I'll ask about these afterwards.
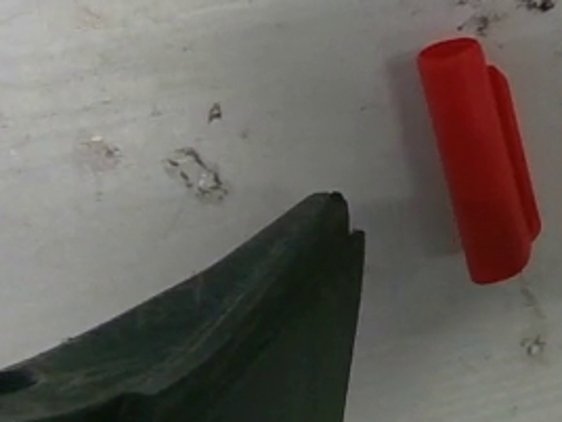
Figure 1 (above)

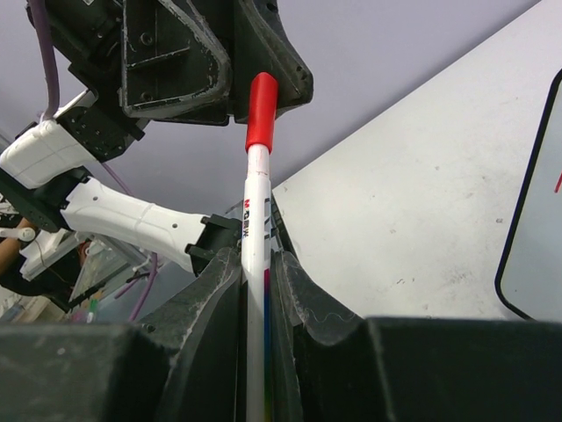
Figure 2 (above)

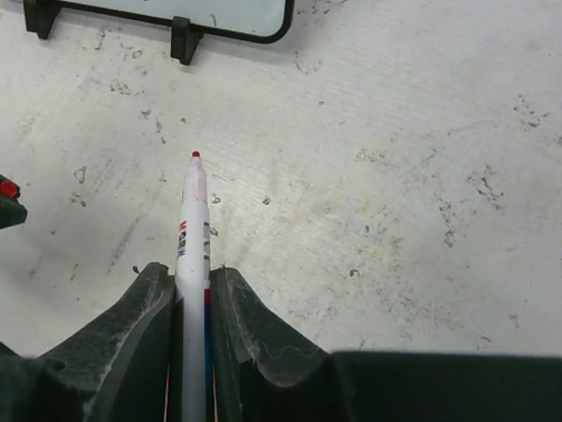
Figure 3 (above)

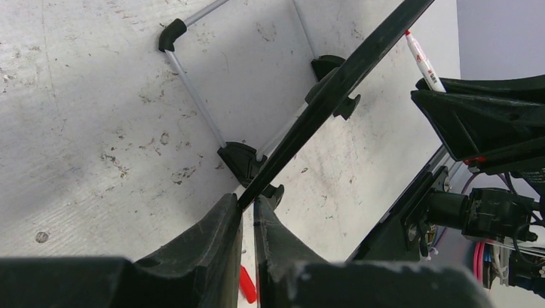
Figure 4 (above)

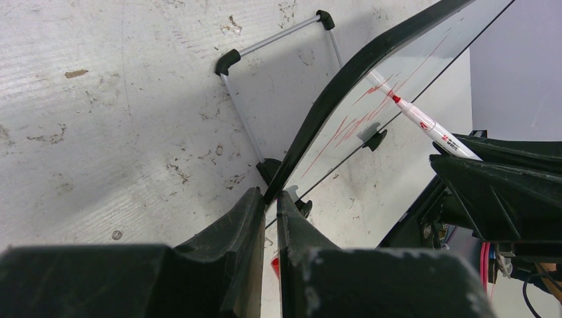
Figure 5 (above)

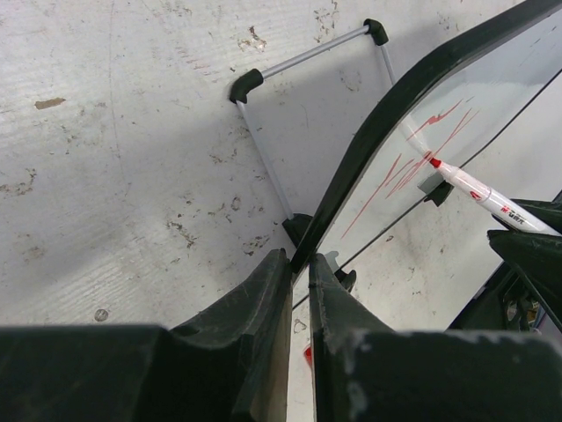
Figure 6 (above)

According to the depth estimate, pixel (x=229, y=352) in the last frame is 52 millimetres from the camera.
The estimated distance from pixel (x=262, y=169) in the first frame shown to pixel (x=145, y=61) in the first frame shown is 26 millimetres.
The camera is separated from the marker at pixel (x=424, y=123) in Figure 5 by 179 millimetres.
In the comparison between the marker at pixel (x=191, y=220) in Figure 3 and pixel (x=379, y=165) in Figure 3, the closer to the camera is the marker at pixel (x=191, y=220) in Figure 3.
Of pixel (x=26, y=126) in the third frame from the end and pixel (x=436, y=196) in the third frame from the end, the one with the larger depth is pixel (x=436, y=196) in the third frame from the end.
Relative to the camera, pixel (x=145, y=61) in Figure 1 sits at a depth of 154 millimetres.
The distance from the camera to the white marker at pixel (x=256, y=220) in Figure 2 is 133 millimetres.
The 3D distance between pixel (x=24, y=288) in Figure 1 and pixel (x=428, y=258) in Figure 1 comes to 70 millimetres.
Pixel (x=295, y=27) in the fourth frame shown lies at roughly 328 millimetres from the camera.
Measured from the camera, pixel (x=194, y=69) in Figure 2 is 170 millimetres away.
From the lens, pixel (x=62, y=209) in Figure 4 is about 192 millimetres away.
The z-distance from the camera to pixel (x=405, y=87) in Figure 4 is 512 millimetres.
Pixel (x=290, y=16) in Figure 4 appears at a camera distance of 322 millimetres.
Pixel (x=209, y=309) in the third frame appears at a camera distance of 124 millimetres.
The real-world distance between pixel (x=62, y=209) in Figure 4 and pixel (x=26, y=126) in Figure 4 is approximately 53 millimetres.
